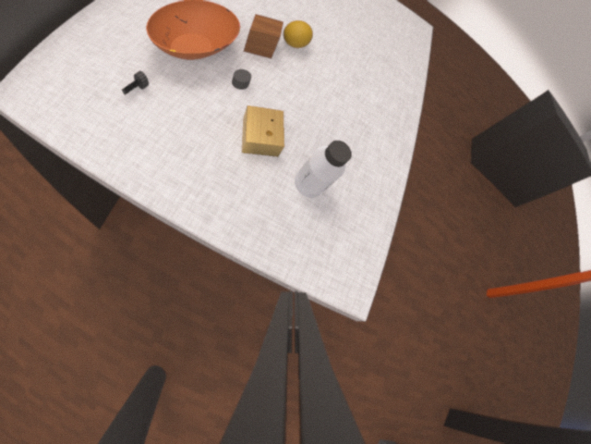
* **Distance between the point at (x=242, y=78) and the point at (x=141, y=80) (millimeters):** 154 mm
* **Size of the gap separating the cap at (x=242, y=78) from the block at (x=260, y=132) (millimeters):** 55 mm
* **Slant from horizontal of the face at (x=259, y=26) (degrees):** 1 deg
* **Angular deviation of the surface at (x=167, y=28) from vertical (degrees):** 42 deg
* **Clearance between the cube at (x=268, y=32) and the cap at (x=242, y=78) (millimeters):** 65 mm
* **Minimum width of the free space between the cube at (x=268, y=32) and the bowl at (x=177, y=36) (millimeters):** 17 mm
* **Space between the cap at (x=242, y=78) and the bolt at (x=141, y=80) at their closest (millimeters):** 130 mm
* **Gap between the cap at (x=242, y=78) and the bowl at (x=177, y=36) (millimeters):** 40 mm
